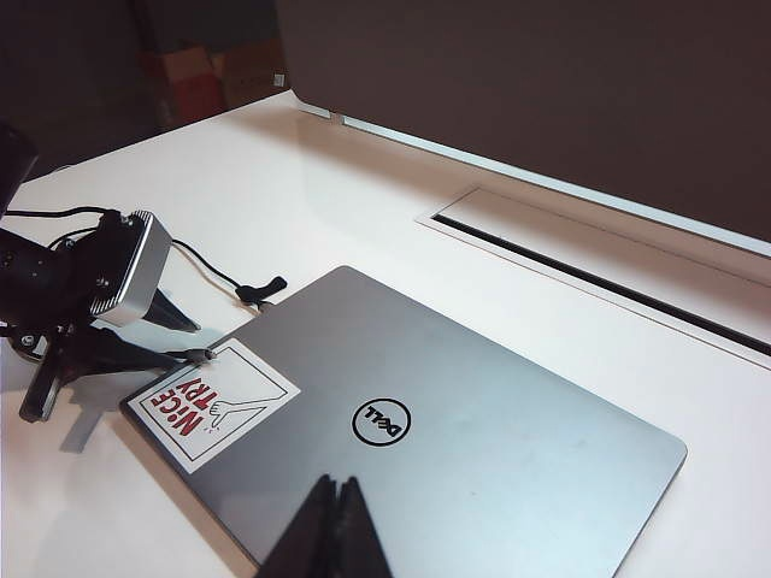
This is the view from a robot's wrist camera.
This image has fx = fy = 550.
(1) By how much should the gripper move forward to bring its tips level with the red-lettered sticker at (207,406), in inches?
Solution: 8.9 in forward.
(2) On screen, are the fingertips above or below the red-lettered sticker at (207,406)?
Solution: The fingertips appear below the red-lettered sticker at (207,406) in the photo.
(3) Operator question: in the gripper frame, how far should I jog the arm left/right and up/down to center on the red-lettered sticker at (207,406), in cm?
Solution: Move the gripper 12.8 cm left and 19.6 cm down.
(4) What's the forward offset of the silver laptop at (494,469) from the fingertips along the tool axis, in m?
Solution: 0.169 m ahead.
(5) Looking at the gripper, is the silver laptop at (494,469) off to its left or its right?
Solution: Going by the photo, right.
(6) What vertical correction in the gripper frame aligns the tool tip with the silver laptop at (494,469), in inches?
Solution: The TCP, moving up or down in the tool frame to center on the silver laptop at (494,469), needs to go 7.5 in down.
